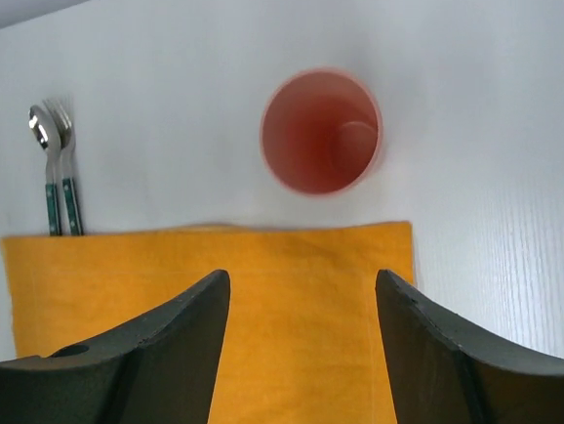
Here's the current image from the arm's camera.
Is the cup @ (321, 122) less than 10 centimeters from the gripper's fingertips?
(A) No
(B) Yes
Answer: A
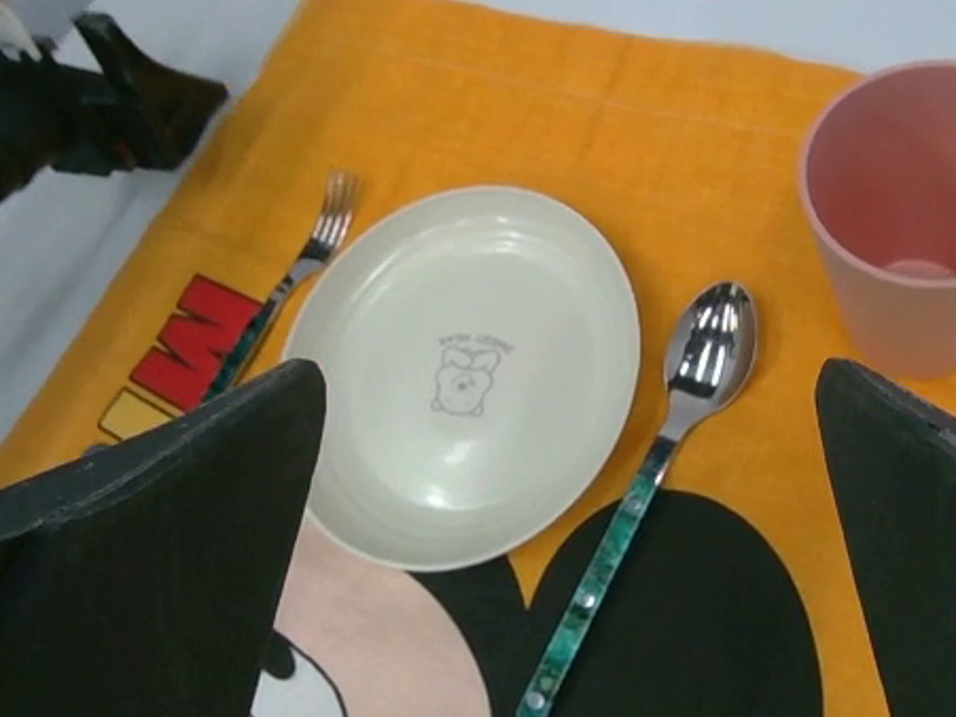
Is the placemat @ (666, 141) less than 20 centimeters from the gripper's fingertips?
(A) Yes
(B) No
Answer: B
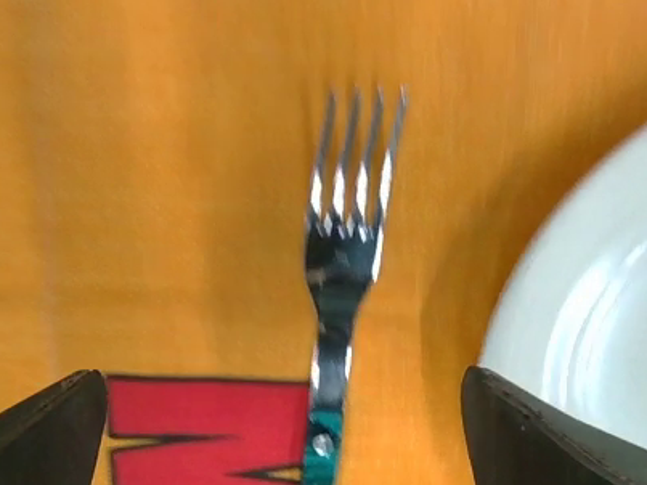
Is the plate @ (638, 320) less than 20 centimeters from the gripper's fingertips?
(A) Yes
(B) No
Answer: A
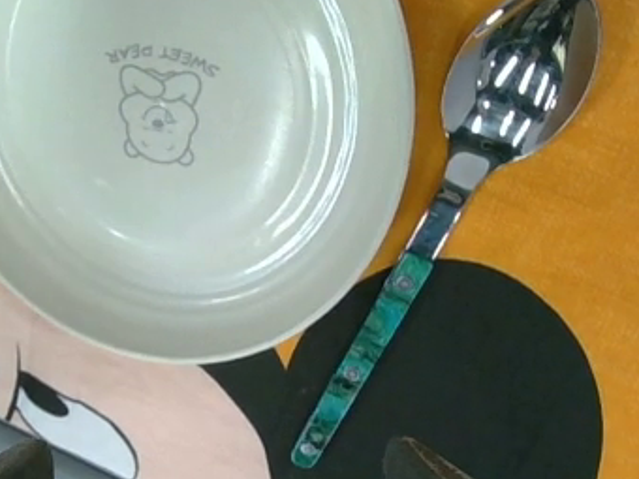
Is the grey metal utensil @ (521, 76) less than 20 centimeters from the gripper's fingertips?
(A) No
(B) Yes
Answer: B
